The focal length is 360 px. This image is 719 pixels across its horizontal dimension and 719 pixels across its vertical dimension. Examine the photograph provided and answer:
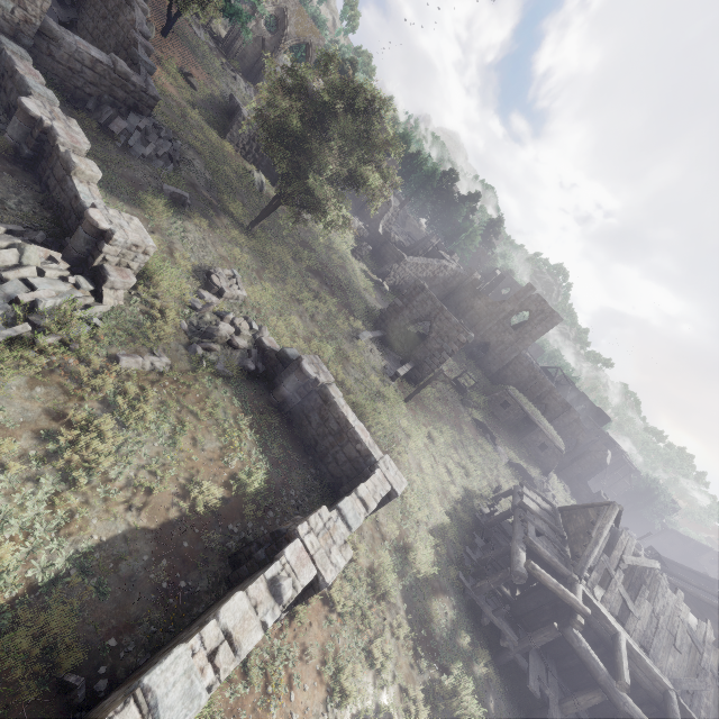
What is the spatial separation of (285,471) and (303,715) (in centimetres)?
586

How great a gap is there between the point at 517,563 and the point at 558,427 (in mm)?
33671

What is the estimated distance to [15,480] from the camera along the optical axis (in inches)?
256

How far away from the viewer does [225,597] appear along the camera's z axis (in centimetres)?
716

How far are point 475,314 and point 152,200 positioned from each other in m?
38.3

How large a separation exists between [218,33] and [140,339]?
59.7 meters

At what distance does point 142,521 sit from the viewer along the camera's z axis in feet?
25.2

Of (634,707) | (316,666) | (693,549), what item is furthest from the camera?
(693,549)

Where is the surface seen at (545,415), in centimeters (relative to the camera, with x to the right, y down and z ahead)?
(2269, 679, 4388)

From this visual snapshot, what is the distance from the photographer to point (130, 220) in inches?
415

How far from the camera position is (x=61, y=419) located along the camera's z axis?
25.2ft

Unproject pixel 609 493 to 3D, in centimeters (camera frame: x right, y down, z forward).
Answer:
(4576, 2458, 6581)

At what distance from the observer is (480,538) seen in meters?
19.3

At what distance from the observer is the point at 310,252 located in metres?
26.6

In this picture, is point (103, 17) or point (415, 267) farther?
point (415, 267)

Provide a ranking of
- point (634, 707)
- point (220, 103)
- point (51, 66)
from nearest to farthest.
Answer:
point (634, 707) < point (51, 66) < point (220, 103)

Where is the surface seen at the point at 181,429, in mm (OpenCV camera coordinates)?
(-4810, 1897, 9711)

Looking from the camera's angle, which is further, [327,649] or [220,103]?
[220,103]

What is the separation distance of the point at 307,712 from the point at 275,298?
15.7 metres

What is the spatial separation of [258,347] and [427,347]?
15.8 m

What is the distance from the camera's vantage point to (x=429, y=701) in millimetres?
10742

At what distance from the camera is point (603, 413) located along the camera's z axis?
248 feet

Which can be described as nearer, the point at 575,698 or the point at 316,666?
the point at 316,666
